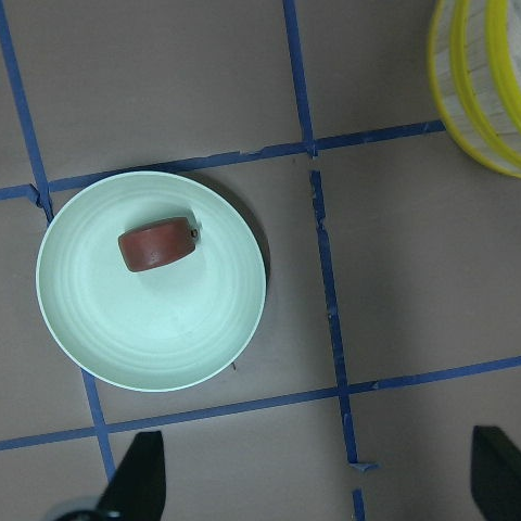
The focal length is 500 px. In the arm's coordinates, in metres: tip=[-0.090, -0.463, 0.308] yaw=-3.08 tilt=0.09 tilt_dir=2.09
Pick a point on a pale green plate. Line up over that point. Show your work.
Pale green plate: pixel (162, 328)
Going straight down, the gripper lands at: (274, 259)
Error right in the image ≈ -0.107 m
Error up in the image ≈ -0.065 m
Image right, in the arm's axes = (cos(yaw), sin(yaw)) = (cos(-3.08), sin(-3.08)) = (-0.998, -0.062)
Image up, in the arm's axes = (-sin(yaw), cos(yaw)) = (0.062, -0.998)
Move = error right · image right + error up · image up = -0.107 · (-0.998, -0.062) + (-0.065) · (0.062, -0.998) = (0.103, 0.072) m
Goal = tip + move = (-0.090, -0.463) + (0.103, 0.072) = (0.013, -0.391) m
Length of the move = √(0.103² + 0.072²) = 0.126 m
Already lined up (within 0.02 m)? 0.126 ≥ 0.02, so no
